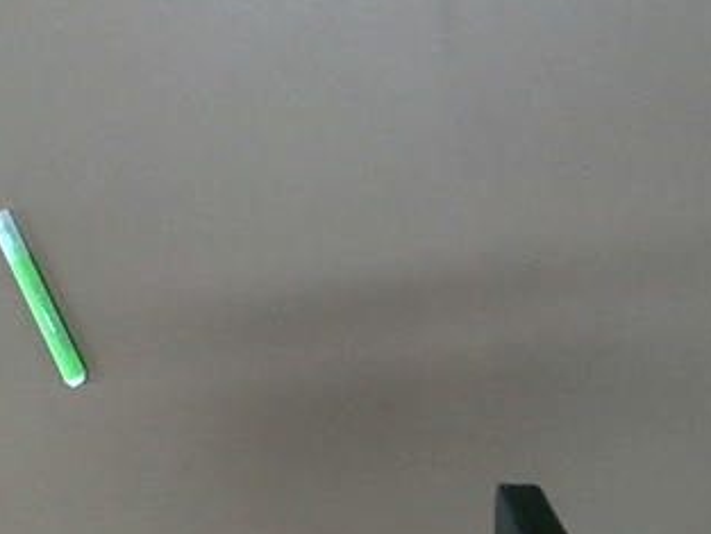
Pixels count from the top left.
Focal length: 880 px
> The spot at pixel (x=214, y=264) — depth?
around 0.597 m
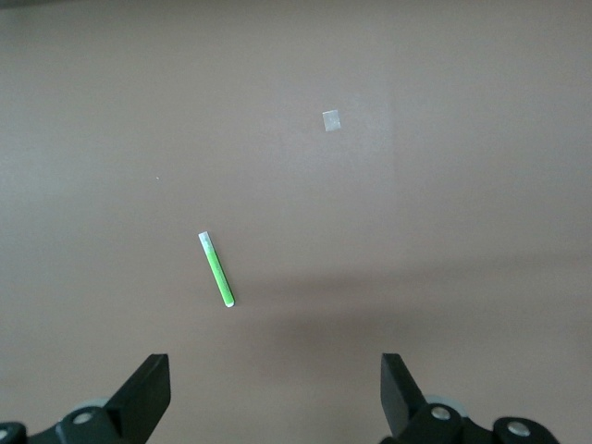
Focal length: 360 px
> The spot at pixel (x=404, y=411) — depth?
around 0.116 m
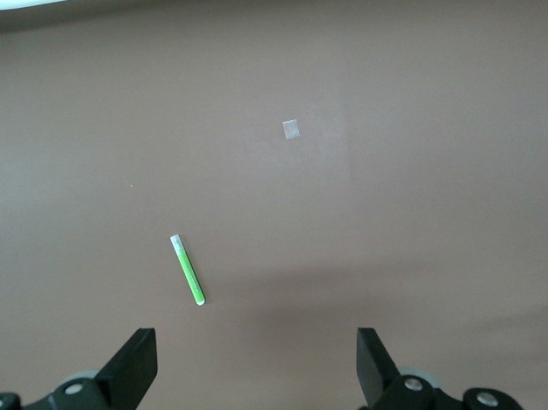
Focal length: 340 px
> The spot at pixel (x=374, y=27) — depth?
around 0.554 m
